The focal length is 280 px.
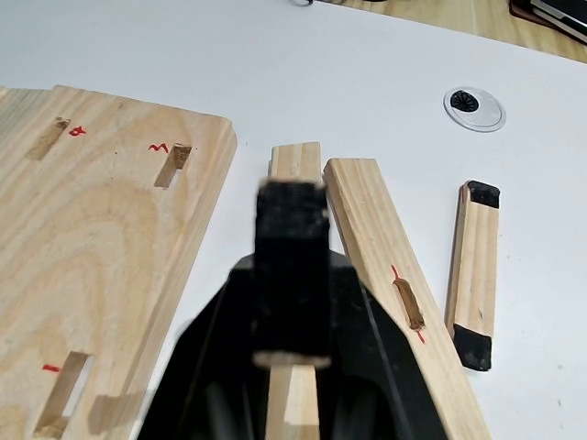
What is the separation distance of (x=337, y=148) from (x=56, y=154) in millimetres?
201

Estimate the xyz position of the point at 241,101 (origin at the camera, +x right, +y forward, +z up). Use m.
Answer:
(-0.046, 0.249, 0.121)

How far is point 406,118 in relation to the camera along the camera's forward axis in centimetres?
25.5

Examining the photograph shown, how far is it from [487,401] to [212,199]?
0.698 ft

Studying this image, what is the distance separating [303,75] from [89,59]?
19.9 centimetres

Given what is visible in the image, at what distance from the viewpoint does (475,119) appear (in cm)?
26.0

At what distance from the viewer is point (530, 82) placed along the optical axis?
0.290m

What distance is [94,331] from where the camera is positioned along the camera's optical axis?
14.0cm

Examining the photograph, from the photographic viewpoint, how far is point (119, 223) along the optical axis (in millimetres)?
165

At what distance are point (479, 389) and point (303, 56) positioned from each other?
0.312m

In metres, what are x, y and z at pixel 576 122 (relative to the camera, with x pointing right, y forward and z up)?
(0.280, 0.270, 0.113)

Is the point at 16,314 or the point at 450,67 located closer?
the point at 16,314

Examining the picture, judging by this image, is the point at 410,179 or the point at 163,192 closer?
the point at 163,192

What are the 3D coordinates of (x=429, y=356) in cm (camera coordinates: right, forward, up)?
(7.5, 15.4, -6.6)

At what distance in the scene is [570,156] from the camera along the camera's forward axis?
0.821 ft

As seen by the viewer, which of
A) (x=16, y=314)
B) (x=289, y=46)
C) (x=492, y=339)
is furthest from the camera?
(x=289, y=46)

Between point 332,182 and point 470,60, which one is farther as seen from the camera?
point 470,60

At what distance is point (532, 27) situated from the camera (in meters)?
0.351

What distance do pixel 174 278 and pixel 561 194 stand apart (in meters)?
0.307

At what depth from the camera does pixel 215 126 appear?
0.201 metres

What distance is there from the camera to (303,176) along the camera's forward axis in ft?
0.646

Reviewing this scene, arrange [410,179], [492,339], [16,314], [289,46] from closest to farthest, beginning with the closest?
[16,314] → [492,339] → [410,179] → [289,46]

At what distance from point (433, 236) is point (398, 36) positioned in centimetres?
24.1
